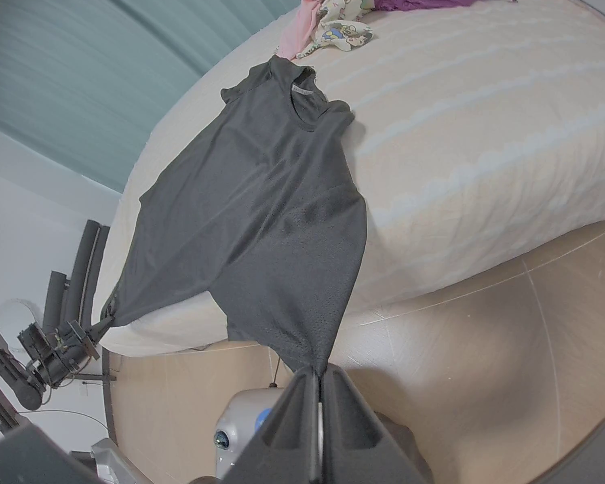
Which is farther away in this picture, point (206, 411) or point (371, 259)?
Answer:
Point (206, 411).
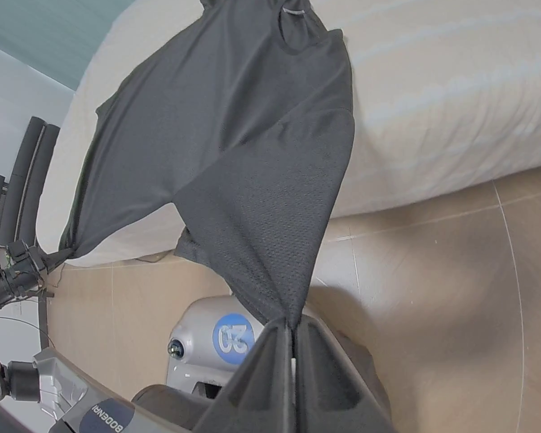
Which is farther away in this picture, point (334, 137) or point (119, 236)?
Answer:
Point (119, 236).
